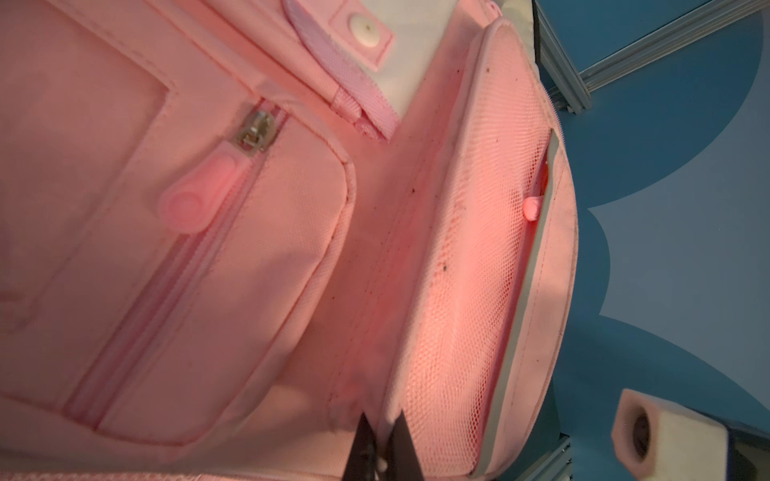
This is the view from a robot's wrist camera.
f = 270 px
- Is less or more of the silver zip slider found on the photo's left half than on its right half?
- more
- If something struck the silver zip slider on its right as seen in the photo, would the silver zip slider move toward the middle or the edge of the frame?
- the edge
